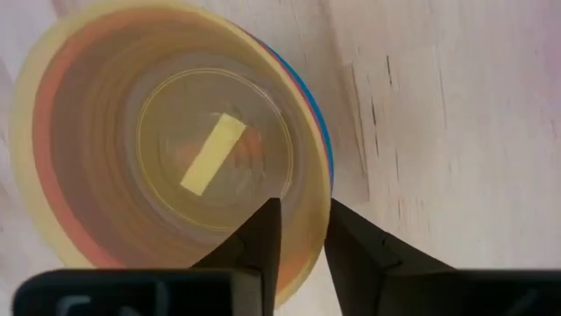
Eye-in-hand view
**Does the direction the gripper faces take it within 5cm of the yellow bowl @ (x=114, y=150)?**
No

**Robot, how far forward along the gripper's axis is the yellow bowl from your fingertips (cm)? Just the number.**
2.9

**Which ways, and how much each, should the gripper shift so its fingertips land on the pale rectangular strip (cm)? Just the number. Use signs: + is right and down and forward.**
[-4.3, -0.8, +3.8]

